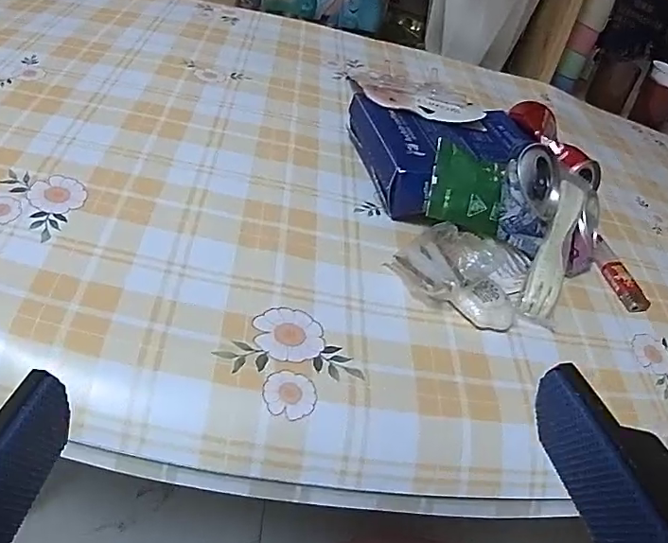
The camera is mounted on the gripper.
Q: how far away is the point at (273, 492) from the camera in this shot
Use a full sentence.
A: The estimated depth of the point at (273, 492) from the camera is 270 mm.
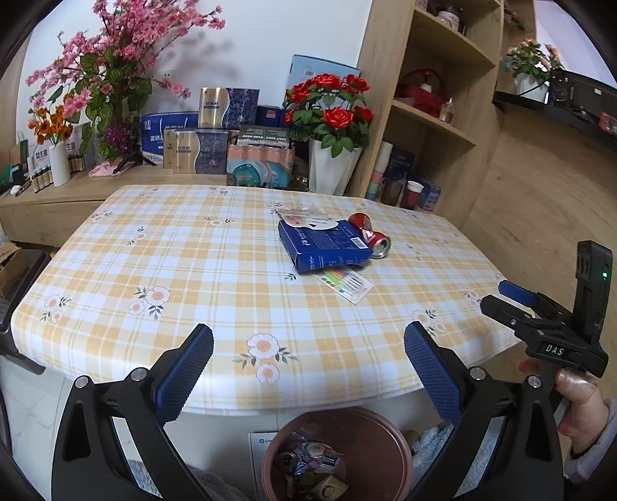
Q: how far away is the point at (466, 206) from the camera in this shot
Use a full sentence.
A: The estimated depth of the point at (466, 206) from the camera is 821 mm.
